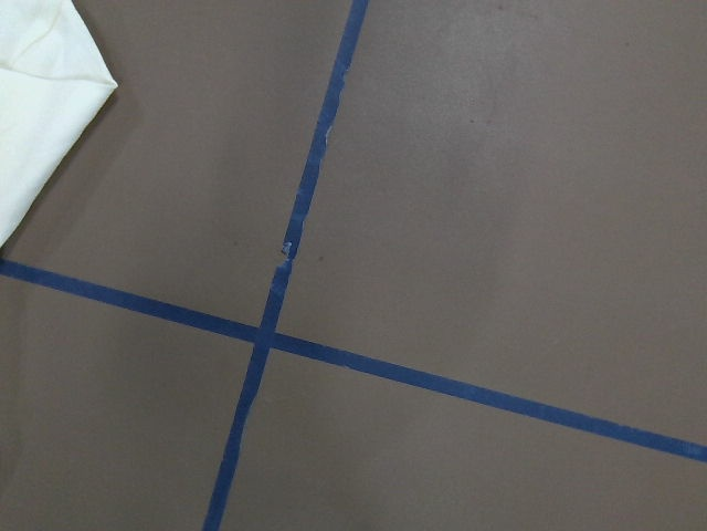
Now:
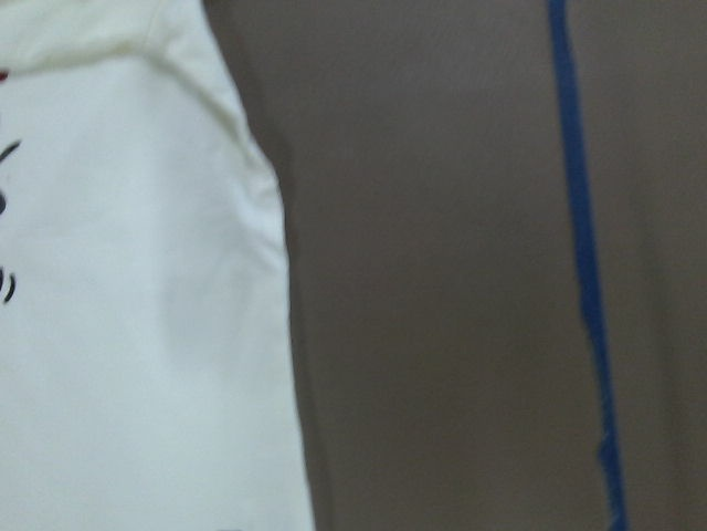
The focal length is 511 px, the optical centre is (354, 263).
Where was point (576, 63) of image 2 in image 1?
[243, 454]
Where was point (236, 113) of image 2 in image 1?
out of view
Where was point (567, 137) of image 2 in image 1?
[216, 506]
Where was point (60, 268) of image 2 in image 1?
out of view
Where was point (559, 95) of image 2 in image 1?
[223, 473]
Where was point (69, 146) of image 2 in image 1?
out of view
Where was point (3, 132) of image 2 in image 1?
out of view
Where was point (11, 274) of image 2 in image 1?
out of view
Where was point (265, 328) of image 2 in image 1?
out of view
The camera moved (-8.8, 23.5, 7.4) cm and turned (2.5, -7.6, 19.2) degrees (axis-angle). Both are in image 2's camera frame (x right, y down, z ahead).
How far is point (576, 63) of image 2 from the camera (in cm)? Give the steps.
In image 1: (243, 454)
Lens distortion: small
With the camera's turn undone = (243, 454) rotated by (-2.5, 7.6, -19.2) degrees = (382, 492)
Parallax in y = 492 - 63 = 429 px
Pixels from centre = 492 - 263 = 229 px
Depth = (focal length × move down - pixels from centre × move ahead) / parallax = (511 × 23.5 - 229 × 7.4) / 429 = (12008.5 - 1694.6) / 429 = 10313.9 / 429 = 24.0 cm
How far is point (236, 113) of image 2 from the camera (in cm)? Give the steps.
In image 1: out of view, so can't triangulate
Depth ≈ 26.0 cm
